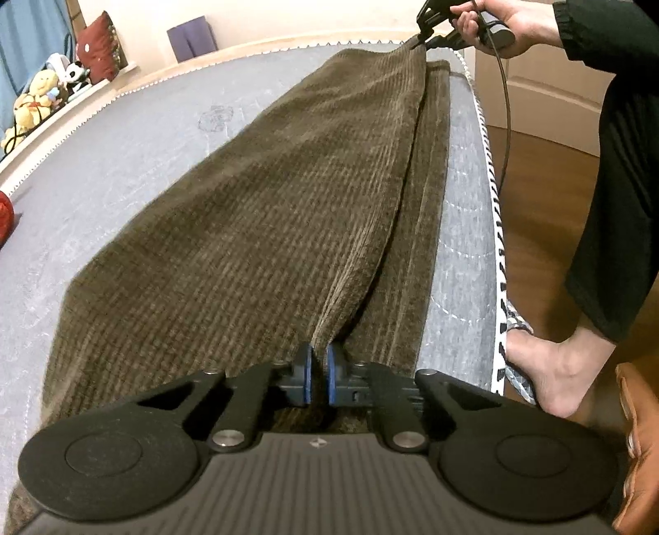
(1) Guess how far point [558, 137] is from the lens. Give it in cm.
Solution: Roughly 112.1 cm.
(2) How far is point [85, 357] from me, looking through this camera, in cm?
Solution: Roughly 15.5 cm.
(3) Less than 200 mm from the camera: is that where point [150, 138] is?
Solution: No.
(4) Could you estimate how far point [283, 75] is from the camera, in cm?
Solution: Roughly 60.3 cm.
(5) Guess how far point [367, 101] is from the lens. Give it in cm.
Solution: Roughly 36.5 cm.
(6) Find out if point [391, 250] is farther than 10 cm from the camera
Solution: Yes.
